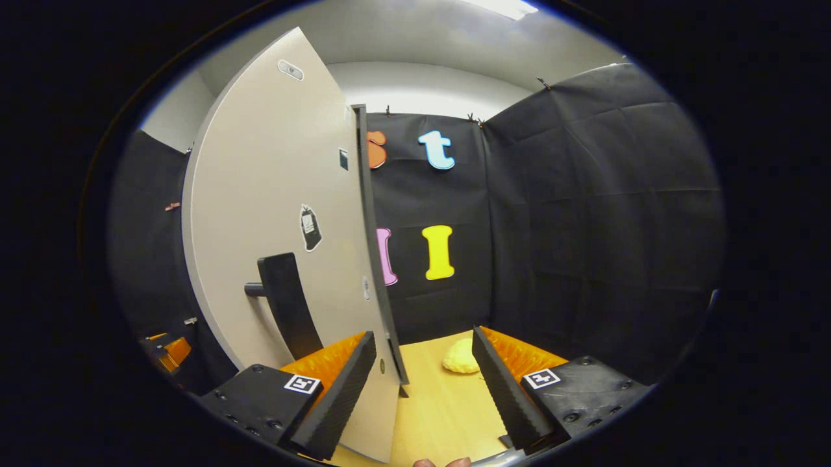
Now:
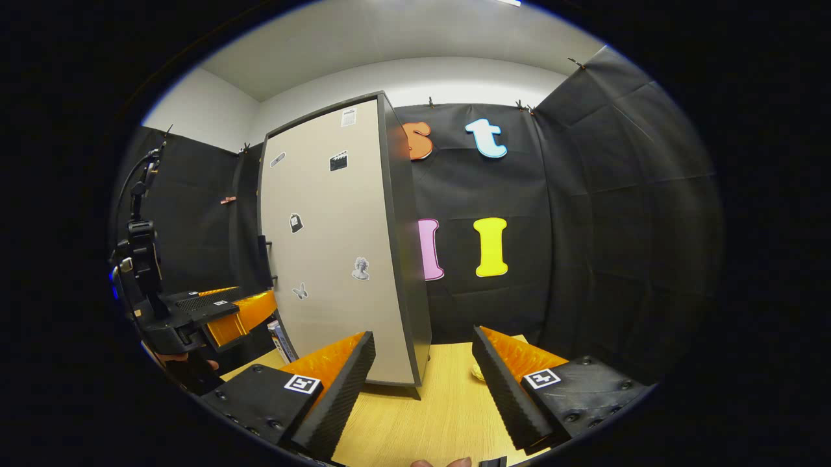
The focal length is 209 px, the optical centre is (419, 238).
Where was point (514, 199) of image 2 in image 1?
[458, 208]
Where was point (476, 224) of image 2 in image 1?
[425, 232]
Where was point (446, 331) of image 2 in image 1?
[405, 332]
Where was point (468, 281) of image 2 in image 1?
[418, 284]
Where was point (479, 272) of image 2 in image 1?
[428, 276]
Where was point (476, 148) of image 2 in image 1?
[426, 160]
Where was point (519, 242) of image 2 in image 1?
[463, 247]
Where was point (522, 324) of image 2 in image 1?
[471, 321]
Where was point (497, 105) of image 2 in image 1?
[450, 117]
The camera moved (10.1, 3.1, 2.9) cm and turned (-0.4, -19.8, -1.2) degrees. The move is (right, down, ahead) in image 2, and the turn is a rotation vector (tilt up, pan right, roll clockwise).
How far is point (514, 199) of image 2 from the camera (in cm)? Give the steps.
In image 1: (458, 208)
Lens distortion: too large to triangulate
Estimated depth ~ 83.8 cm
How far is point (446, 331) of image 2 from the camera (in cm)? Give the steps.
In image 1: (405, 332)
Lens distortion: too large to triangulate
Estimated depth ~ 87.6 cm
